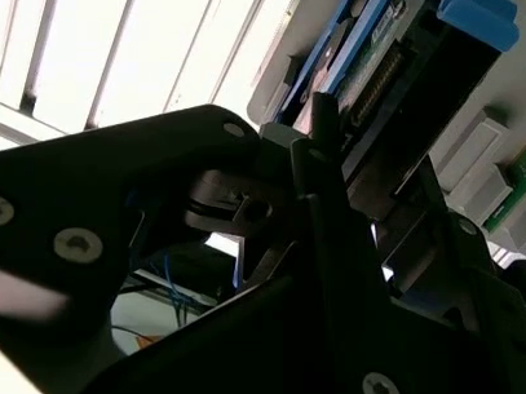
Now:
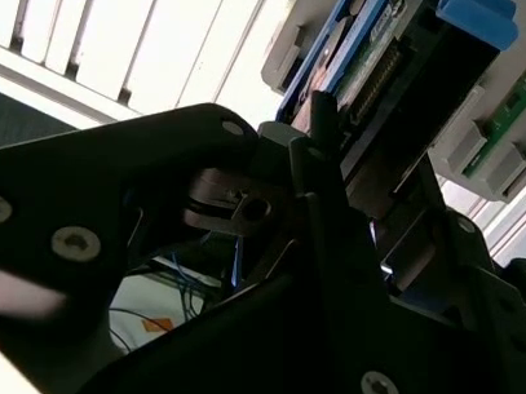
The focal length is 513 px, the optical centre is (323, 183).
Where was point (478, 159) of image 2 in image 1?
[502, 211]
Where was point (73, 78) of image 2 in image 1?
[29, 113]
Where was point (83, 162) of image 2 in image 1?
on the gripper
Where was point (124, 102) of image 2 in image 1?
hidden
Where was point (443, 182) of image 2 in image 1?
hidden
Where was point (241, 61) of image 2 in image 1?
[223, 93]
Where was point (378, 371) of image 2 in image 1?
on the gripper
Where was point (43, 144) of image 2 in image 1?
on the gripper
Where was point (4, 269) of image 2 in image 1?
on the gripper
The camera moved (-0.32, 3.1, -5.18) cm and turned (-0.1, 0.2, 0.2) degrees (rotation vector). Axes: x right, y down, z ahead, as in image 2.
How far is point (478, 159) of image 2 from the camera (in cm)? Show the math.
Match in image 1: (502, 211)
Lens distortion: small
Without the rotation = (502, 211) rotated by (0.1, -0.2, -0.2) degrees = (500, 209)
Disparity in y = 209 - 159 = 50 px
Pixels from centre = 209 - 183 = 26 px
Depth = (focal length * move down - pixels from centre * move ahead) / disparity = (513 * 3.1 - 26 * (-5.18)) / 50 = (1590.3 - (-134.68)) / 50 = 1724.98 / 50 = 34.5 cm
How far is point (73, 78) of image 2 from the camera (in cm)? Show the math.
Match in image 1: (29, 113)
Lens distortion: small
Without the rotation = (29, 113) rotated by (0.1, -0.2, -0.2) degrees = (26, 113)
Disparity in x = 26 - 73 = -47 px
Pixels from centre = 26 - 323 = -297 px
Depth = (focal length * move right - pixels from centre * move ahead) / disparity = (513 * (-0.32) - (-297) * (-5.18)) / (-47) = (-164.16 - 1538.46) / (-47) = -1702.62 / (-47) = 36.2 cm
